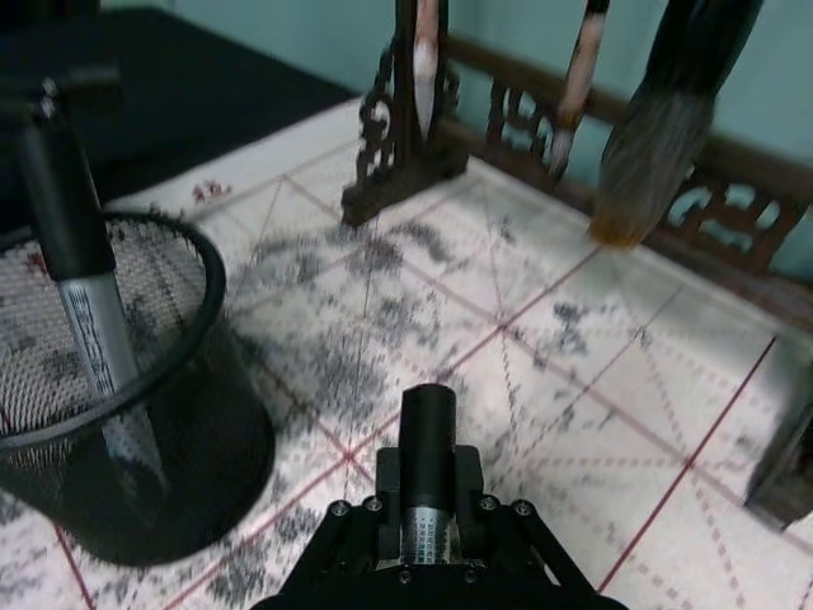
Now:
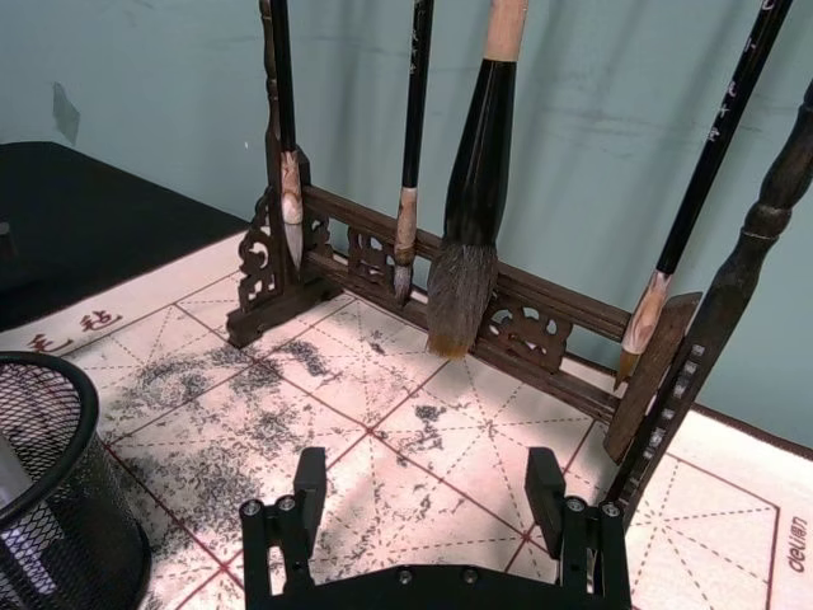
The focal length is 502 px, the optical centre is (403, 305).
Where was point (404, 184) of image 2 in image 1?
[590, 11]
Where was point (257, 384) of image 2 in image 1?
[375, 267]
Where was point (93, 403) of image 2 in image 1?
[219, 273]
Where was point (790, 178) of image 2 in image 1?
out of view
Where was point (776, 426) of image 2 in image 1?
out of view
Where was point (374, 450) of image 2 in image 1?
[508, 349]
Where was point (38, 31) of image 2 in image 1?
out of view
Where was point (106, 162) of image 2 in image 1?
[207, 26]
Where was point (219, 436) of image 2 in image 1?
[338, 319]
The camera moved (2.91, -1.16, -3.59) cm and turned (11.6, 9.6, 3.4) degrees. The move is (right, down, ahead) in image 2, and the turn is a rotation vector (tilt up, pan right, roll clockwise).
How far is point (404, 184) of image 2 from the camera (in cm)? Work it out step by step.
In image 1: (590, 11)
Lens distortion: small
With the camera's turn undone = (590, 11) rotated by (-11.6, -9.6, -3.4) degrees = (474, 137)
Shift in x = 474 - 404 = 70 px
Pixels from centre = 474 - 403 = 71 px
Depth = (focal length × move right - pixels from centre × move ahead) / shift = (502 × 2.91 - 71 × (-3.59)) / 70 = (1460.82 - (-254.89)) / 70 = 1715.71 / 70 = 24.5 cm
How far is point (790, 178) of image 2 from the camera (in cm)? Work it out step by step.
In image 1: out of view, so can't triangulate
Estimated depth ≈ 15.6 cm
